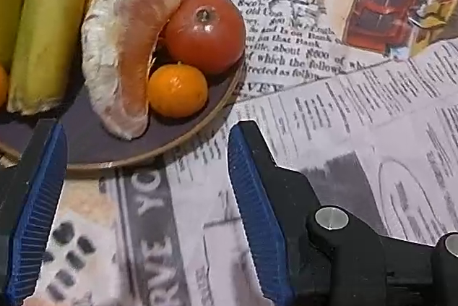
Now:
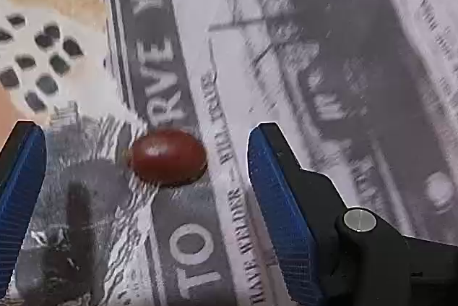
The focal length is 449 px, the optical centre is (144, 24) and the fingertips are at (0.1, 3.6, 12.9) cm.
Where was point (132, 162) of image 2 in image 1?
out of view
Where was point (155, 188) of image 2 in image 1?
out of view
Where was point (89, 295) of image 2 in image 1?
out of view
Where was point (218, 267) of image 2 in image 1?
out of view
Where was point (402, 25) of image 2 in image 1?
[377, 211]
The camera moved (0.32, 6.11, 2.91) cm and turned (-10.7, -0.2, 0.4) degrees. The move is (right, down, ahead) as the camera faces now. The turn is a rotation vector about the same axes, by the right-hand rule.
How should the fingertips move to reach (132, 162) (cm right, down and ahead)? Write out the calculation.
Same point in image 1: out of view, so can't triangulate
Estimated depth ≈ 15.6 cm
Right of the camera = (x − centre x) × depth / focal length = (132 − 144) × 15.6 / 449 = -0.4 cm
Down from the camera = (y − centre y) × depth / focal length = (162 − 24) × 15.6 / 449 = 4.8 cm
From the fingertips = (right, down, depth) − fingertips = (-0.4, 4.8, 15.6) − (0.1, 3.6, 12.9) = (-0.5, 1.2, 2.7) cm
Would closing now pinch that exact spot? no
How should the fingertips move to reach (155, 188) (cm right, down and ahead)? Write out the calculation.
Same point in image 1: out of view, so can't triangulate
Estimated depth ≈ 15.8 cm
Right of the camera ≈ 0.4 cm
Down from the camera ≈ 6.0 cm
From the fingertips = (right, down, depth) − fingertips = (0.4, 6.0, 15.8) − (0.1, 3.6, 12.9) = (0.3, 2.4, 2.9) cm
Would closing now pinch that exact spot? no
